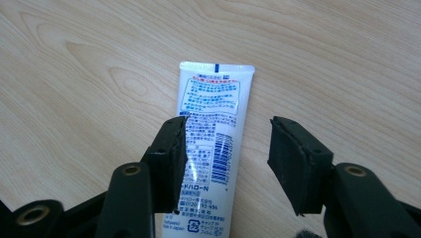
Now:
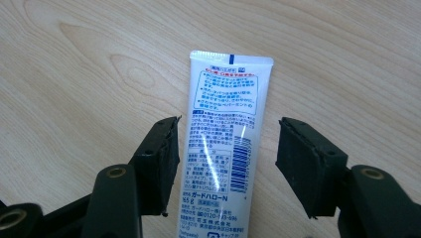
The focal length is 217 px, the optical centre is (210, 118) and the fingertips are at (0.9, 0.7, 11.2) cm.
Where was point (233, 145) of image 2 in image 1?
[215, 141]
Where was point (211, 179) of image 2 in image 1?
[194, 172]
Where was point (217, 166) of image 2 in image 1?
[200, 159]
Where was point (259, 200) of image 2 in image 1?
[244, 197]
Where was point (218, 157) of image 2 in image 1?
[201, 151]
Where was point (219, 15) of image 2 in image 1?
[207, 31]
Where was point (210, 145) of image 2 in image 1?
[193, 141]
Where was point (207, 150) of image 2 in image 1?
[190, 145]
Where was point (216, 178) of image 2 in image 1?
[198, 171]
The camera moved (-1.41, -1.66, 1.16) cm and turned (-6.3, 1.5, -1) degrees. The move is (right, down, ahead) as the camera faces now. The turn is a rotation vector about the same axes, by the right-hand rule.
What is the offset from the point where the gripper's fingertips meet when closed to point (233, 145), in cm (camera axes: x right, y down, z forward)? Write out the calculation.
Match in image 1: (215, 141)
Lens distortion: small
With the camera's turn undone = (215, 141) rotated by (6.3, -1.5, 1) degrees = (209, 117)
Shift in y = 117 - 145 = -28 px
Pixels from centre = 117 - 118 = -1 px
Depth = (focal length * move down - pixels from centre * move ahead) / shift = (217 * (-1.66) - (-1) * 1.16) / (-28) = (-360.22 - (-1.16)) / (-28) = -359.06 / (-28) = 12.8 cm
Right of the camera = (x - centre x) * depth / focal length = (233 - 210) * 12.8 / 217 = 1.4 cm
Down from the camera = (y - centre y) * depth / focal length = (145 - 118) * 12.8 / 217 = 1.6 cm
Offset = (right, down, depth) - fingertips = (1.4, 1.6, 12.8) - (0.9, 0.7, 11.2) = (0.5, 0.9, 1.6) cm
Between the fingers? maybe
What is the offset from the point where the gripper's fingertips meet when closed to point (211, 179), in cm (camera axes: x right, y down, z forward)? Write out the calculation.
Match in image 1: (194, 172)
Lens distortion: small
With the camera's turn undone = (194, 172) rotated by (6.3, -1.5, 1) degrees = (188, 147)
Shift in y = 147 - 179 = -32 px
Pixels from centre = 147 - 118 = 29 px
Depth = (focal length * move down - pixels from centre * move ahead) / shift = (217 * (-1.66) - 29 * 1.16) / (-32) = (-360.22 - 33.64) / (-32) = -393.86 / (-32) = 12.3 cm
Right of the camera = (x - centre x) * depth / focal length = (211 - 210) * 12.3 / 217 = 0.1 cm
Down from the camera = (y - centre y) * depth / focal length = (179 - 118) * 12.3 / 217 = 3.5 cm
Offset = (right, down, depth) - fingertips = (0.1, 3.5, 12.3) - (0.9, 0.7, 11.2) = (-0.8, 2.8, 1.1) cm
Between the fingers? no
